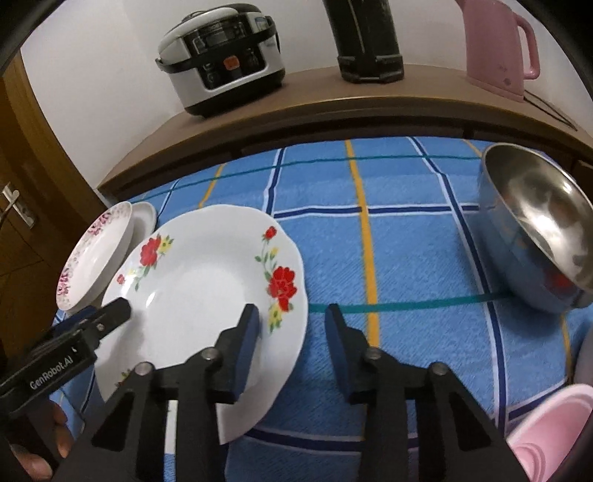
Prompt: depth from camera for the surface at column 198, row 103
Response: Maybe 30.1 cm.

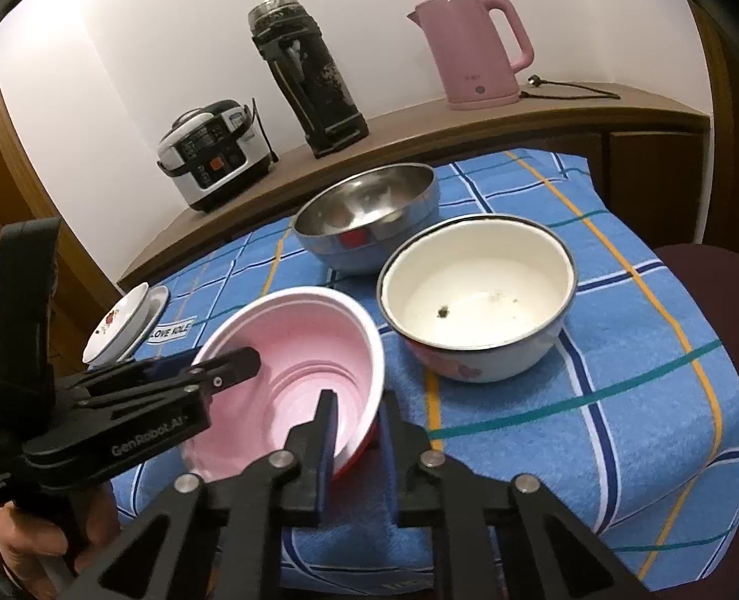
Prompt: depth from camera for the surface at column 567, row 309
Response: Maybe 11.2 cm.

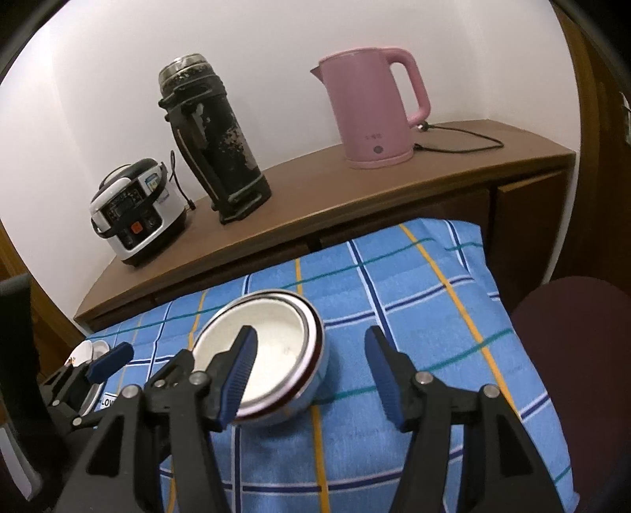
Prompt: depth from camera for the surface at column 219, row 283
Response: Maybe 39.9 cm.

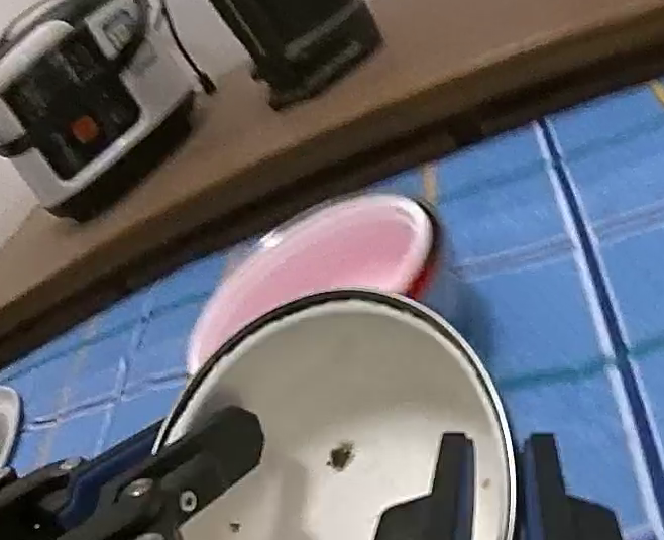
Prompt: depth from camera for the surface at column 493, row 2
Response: Maybe 49.3 cm.

